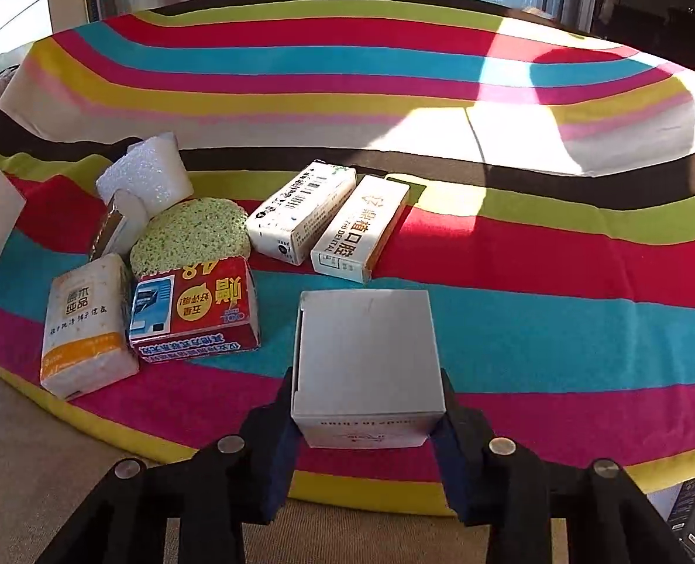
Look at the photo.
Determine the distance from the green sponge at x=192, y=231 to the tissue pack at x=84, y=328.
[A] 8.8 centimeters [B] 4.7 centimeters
A

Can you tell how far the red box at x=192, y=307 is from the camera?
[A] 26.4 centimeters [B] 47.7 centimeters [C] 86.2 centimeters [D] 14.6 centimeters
D

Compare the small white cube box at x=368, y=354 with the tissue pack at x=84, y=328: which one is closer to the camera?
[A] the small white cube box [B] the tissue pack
A

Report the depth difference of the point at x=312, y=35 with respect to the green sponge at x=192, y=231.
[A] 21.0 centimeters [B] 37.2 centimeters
A

